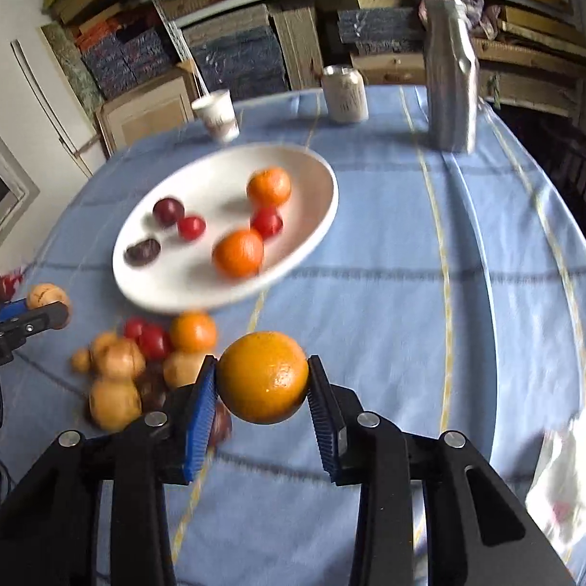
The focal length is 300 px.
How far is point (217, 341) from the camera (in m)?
0.245
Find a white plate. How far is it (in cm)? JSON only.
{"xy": [183, 279], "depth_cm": 28.9}
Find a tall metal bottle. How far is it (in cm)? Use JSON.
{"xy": [452, 69], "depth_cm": 21.3}
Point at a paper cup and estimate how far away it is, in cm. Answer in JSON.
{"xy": [214, 108], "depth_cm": 42.8}
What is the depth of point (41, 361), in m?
0.303
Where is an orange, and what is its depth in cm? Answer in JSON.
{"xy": [262, 372], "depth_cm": 10.0}
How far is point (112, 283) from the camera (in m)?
0.340
